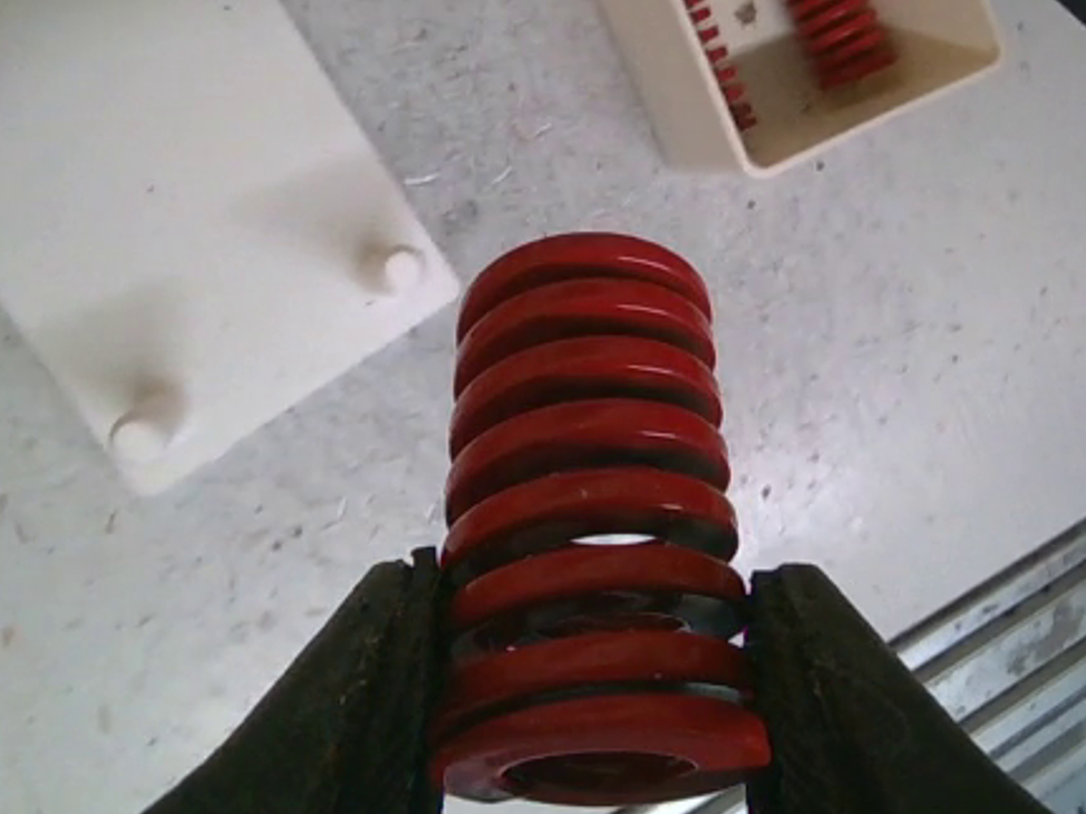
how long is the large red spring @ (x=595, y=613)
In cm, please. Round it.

5 cm

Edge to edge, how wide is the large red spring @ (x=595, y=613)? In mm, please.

26 mm

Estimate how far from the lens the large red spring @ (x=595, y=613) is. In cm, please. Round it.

8 cm

